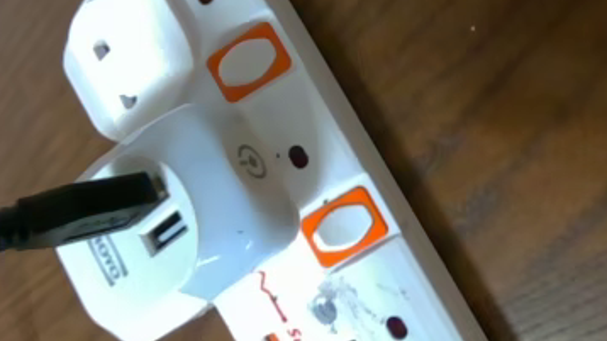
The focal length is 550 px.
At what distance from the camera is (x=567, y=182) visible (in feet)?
0.49

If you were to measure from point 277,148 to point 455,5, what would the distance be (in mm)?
66

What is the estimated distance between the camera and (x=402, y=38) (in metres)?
0.17

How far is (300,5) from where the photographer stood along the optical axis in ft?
0.60

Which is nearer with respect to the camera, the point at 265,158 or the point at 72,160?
the point at 265,158

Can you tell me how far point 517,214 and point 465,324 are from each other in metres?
0.04

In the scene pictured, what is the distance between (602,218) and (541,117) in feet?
0.11

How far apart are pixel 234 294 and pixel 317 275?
0.103 ft

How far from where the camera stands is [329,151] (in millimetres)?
158

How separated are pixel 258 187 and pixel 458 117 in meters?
0.07

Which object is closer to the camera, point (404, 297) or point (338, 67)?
point (404, 297)

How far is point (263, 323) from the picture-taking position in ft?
0.56

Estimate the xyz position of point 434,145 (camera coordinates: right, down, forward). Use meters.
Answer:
(0.040, -0.008, 0.166)

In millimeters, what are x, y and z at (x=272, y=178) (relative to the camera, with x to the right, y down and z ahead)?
(-8, 2, 143)

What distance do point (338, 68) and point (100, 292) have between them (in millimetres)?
97

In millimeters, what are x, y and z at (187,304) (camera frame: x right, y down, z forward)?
(-30, 35, 144)

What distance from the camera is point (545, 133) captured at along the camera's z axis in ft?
0.49

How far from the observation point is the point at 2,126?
0.26 metres

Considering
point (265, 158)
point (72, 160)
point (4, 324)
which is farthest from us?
point (4, 324)

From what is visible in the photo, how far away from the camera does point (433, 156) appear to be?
0.17 metres

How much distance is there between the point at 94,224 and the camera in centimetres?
12.8

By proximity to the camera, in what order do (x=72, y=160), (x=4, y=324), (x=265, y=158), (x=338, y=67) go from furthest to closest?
(x=4, y=324) → (x=72, y=160) → (x=338, y=67) → (x=265, y=158)
